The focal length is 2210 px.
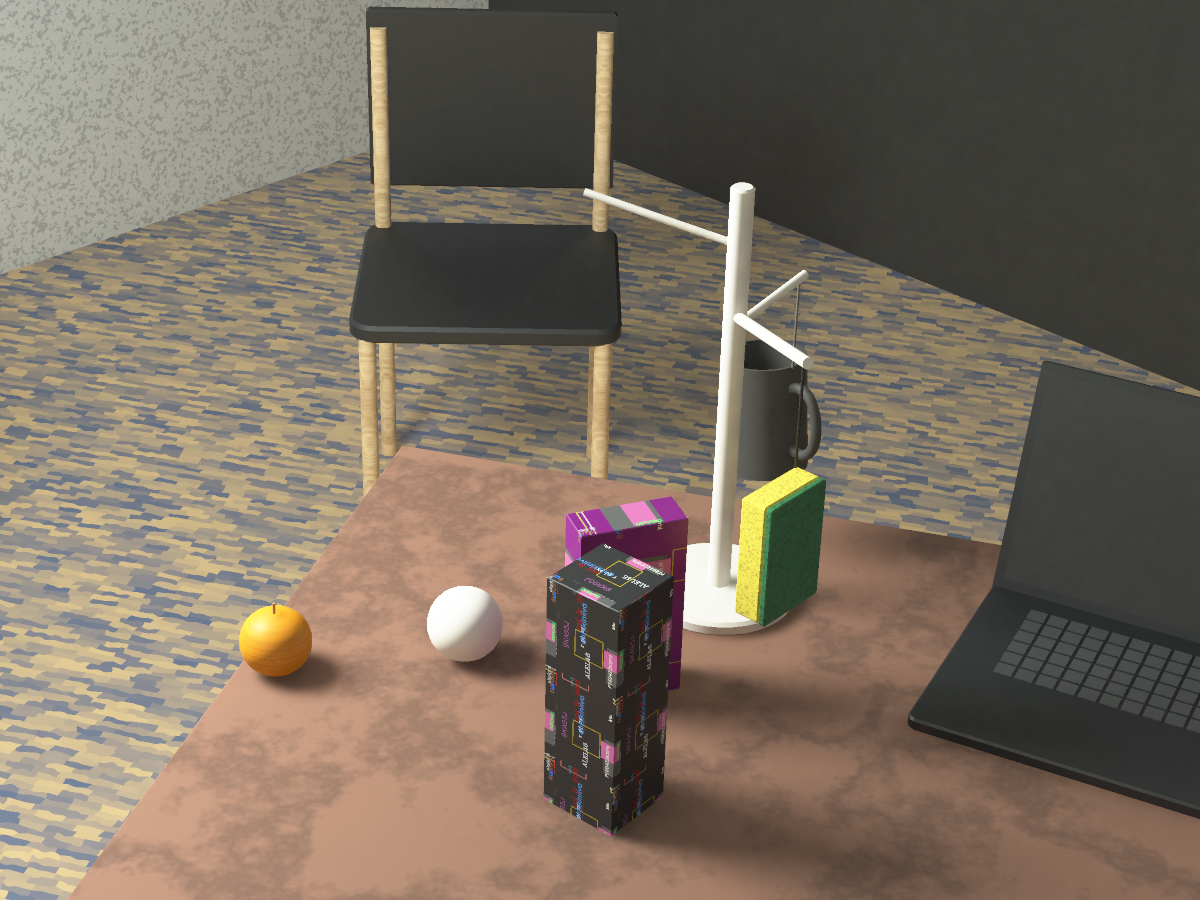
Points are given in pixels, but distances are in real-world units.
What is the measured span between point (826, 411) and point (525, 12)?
41.25 inches

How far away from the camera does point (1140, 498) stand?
1991 millimetres

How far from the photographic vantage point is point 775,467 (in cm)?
204.6

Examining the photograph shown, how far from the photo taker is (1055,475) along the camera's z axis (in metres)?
2.021

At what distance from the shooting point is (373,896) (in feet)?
5.522

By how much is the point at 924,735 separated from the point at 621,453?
226.3cm

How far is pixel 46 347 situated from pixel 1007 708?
2955 millimetres

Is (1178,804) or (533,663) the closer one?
(1178,804)

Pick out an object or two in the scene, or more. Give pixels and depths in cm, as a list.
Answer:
- box (606, 687): 168.5 cm
- sponge (780, 545): 178.6 cm

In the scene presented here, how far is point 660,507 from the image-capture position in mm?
1852

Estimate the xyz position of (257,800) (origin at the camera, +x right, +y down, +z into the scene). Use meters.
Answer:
(-0.276, 0.282, 1.779)

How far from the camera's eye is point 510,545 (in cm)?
212.0

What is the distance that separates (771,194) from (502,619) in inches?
125.92

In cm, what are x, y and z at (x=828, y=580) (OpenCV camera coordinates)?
(21.5, 12.3, 208.1)

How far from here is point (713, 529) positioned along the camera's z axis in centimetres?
201.3

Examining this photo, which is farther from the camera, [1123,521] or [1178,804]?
[1123,521]

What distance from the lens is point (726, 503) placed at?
6.545 ft

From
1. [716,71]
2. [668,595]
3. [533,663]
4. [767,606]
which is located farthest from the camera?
[716,71]
